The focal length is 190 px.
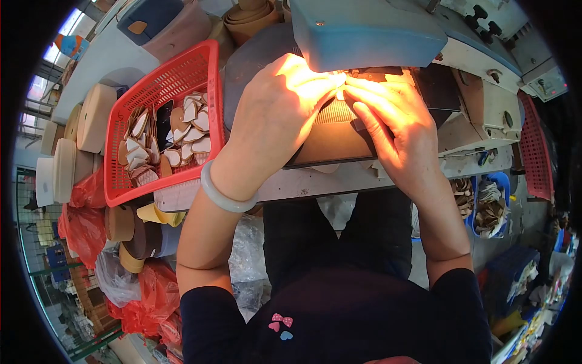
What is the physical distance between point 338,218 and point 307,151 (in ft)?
3.165

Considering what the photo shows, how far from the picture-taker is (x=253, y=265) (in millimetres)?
795

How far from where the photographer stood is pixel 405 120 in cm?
14.1

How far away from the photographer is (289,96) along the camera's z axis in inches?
4.93

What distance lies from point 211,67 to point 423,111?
13.62 inches

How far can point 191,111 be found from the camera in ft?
1.138

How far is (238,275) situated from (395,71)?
0.926m

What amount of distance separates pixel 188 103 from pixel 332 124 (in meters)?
0.388

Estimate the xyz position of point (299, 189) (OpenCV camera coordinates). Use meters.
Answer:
(-0.001, 0.000, 0.377)

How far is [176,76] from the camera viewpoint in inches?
13.00

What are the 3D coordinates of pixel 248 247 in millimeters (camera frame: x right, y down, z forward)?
(-222, 253, 771)

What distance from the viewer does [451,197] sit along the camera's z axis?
182 millimetres

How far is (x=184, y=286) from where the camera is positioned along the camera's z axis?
0.664 feet

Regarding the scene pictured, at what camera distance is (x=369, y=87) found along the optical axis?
16.7 cm

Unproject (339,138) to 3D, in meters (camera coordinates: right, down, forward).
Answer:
(0.042, -0.054, 0.192)

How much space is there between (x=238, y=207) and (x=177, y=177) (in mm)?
172

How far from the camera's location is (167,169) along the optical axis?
384 mm
